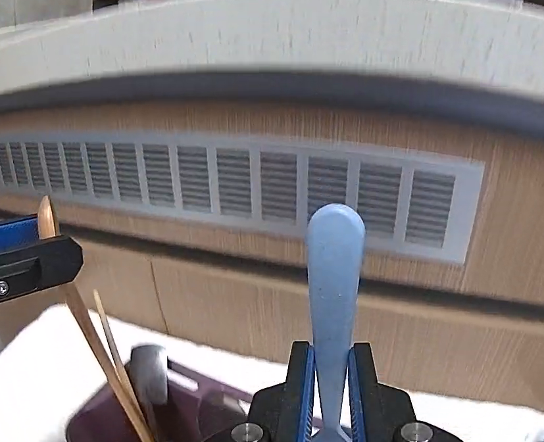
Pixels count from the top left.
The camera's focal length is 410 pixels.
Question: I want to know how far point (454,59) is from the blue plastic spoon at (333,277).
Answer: 6.8 in

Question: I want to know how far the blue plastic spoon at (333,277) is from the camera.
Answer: 3.8 in

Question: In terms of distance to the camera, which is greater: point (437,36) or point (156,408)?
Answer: Point (156,408)

